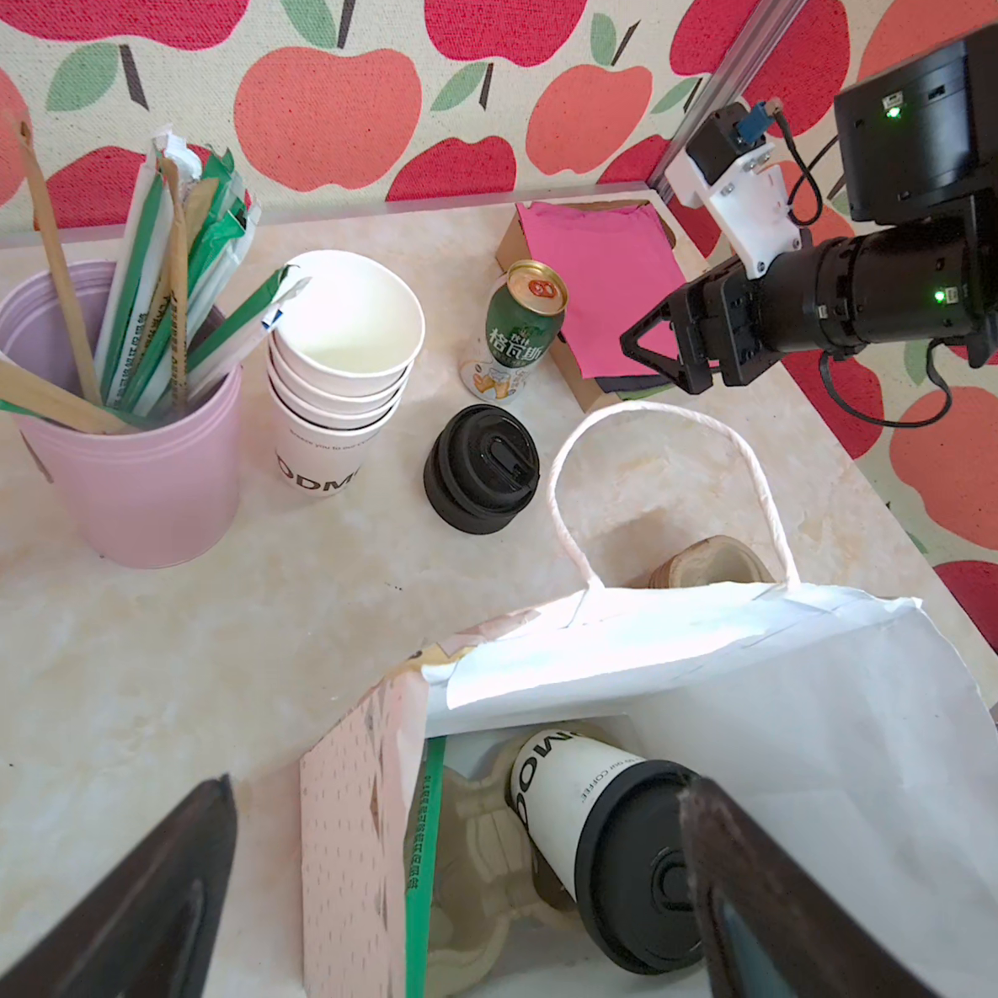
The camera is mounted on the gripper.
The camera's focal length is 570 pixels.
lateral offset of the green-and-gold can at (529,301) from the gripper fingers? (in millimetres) That's 63 mm to the right.
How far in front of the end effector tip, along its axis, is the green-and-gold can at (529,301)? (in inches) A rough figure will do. Estimated 16 in.
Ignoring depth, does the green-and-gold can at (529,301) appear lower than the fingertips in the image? No.
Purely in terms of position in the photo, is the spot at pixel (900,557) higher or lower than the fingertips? The spot at pixel (900,557) is higher in the photo.
